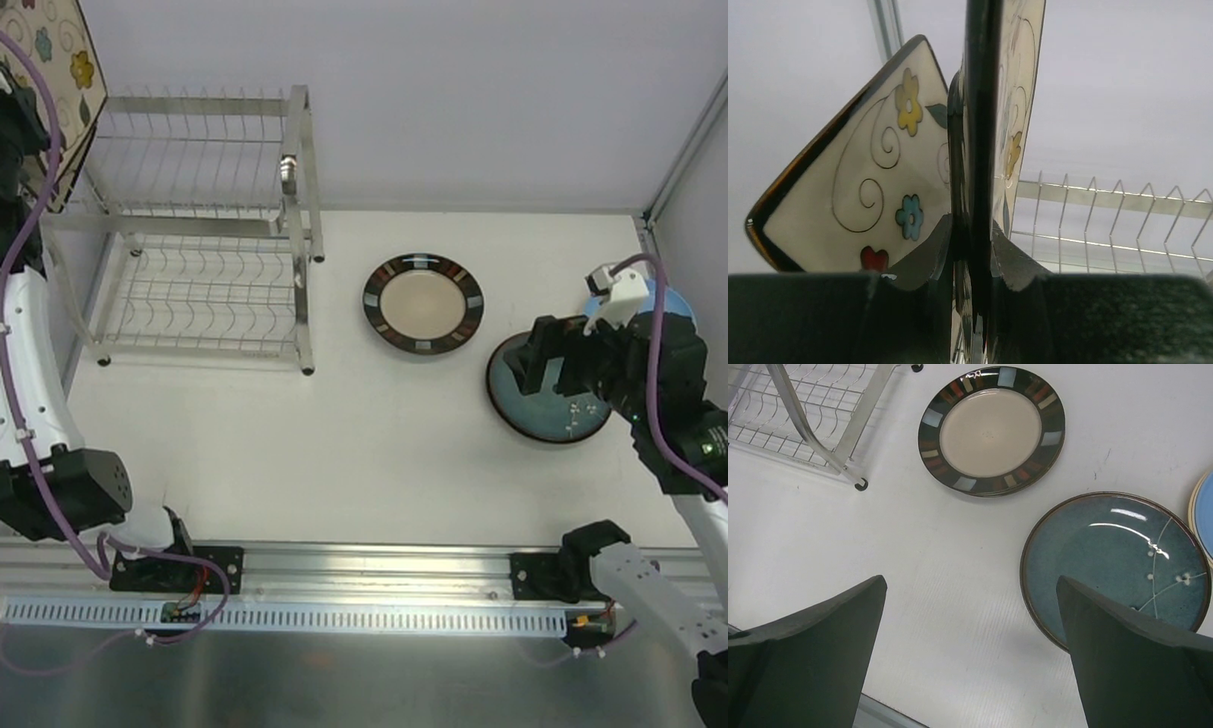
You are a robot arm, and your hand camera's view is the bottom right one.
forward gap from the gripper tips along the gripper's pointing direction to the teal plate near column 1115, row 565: 148 mm
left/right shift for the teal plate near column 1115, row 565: 189 mm to the right
